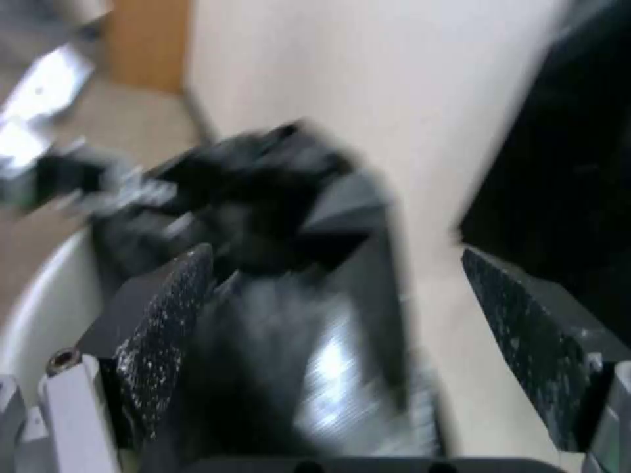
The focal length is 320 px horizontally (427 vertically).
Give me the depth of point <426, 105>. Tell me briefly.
Point <426, 105> lies at roughly 532mm from the camera.
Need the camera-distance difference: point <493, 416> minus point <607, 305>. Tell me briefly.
The front-to-back separation from point <607, 305> back to point <493, 416> is 133mm.
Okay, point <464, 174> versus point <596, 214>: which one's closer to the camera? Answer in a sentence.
Between point <464, 174> and point <596, 214>, the one more in the foreground is point <596, 214>.
